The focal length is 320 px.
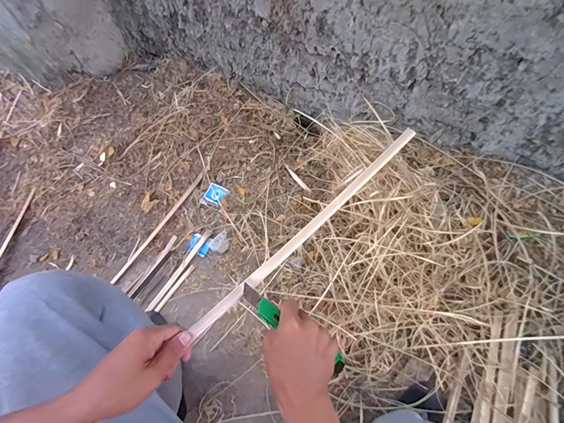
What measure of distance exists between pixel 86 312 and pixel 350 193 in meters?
0.39

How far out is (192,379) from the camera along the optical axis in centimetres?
77.2

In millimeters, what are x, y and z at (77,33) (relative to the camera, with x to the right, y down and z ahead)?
(-692, -602, 1061)

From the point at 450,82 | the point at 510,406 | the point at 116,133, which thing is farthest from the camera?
the point at 116,133

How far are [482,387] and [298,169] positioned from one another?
73.2 centimetres

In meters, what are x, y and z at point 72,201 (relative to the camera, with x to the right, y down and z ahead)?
(-0.683, -0.031, 1.022)

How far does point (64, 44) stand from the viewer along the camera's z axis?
3.383 feet

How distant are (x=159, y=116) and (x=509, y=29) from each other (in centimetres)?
101.0

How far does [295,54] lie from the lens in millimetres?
966

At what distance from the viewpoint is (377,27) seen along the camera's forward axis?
2.692 ft

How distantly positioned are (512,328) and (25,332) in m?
0.97

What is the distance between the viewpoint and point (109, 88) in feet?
3.72

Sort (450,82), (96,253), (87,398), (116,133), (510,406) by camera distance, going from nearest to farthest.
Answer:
(87,398), (510,406), (450,82), (96,253), (116,133)

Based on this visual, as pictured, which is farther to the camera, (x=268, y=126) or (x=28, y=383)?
(x=268, y=126)

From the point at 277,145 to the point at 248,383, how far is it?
70.2cm

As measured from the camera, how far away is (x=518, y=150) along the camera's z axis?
910mm

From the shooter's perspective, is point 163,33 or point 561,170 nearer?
point 561,170

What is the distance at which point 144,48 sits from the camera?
122.9cm

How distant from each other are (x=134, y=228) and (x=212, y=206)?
0.25 meters

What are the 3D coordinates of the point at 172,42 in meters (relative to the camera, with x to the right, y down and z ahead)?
(-0.397, -0.611, 1.140)

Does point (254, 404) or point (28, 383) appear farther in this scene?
point (254, 404)

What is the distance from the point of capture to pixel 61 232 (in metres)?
0.98

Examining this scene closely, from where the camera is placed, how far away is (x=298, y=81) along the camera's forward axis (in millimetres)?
1048
